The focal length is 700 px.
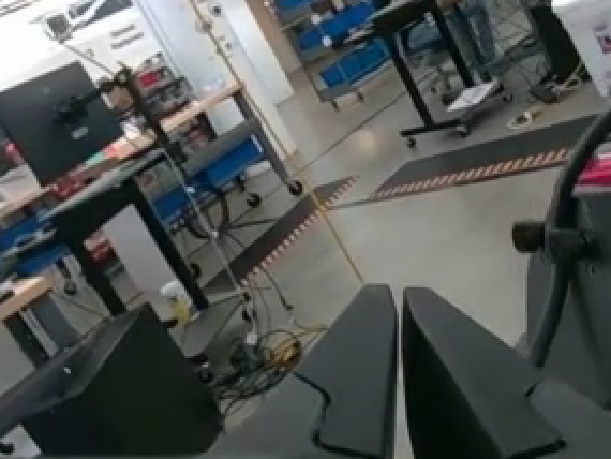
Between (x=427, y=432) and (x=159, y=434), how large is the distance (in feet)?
7.827

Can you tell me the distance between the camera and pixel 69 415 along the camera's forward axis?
2126 millimetres

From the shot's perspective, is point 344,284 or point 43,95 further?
point 344,284

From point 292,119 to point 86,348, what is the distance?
143.33 inches

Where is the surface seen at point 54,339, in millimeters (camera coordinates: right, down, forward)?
(-959, 421, 2723)

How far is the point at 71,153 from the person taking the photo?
2.992 m

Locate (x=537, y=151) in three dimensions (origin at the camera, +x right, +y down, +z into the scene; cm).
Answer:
(119.9, -40.5, 352.6)

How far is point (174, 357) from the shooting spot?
2580mm

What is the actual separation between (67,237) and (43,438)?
1.124m

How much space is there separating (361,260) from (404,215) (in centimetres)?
40.4

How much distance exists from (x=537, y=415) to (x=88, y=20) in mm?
5760

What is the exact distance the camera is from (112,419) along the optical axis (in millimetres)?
2159

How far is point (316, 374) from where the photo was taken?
0.245 ft

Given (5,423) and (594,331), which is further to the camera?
(5,423)

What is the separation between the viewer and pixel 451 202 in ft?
11.651

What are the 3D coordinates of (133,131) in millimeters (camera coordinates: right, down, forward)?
(-895, -514, 3652)

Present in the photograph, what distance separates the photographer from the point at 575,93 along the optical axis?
156.63 inches

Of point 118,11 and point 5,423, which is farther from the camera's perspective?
point 118,11

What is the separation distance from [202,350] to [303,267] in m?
0.873

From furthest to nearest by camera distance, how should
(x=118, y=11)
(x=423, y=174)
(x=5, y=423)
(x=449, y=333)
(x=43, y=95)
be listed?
(x=118, y=11), (x=423, y=174), (x=43, y=95), (x=5, y=423), (x=449, y=333)

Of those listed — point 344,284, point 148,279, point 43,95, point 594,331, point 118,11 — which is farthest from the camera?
point 118,11

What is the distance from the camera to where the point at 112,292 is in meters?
3.139

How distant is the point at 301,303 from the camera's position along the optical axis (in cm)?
336.3
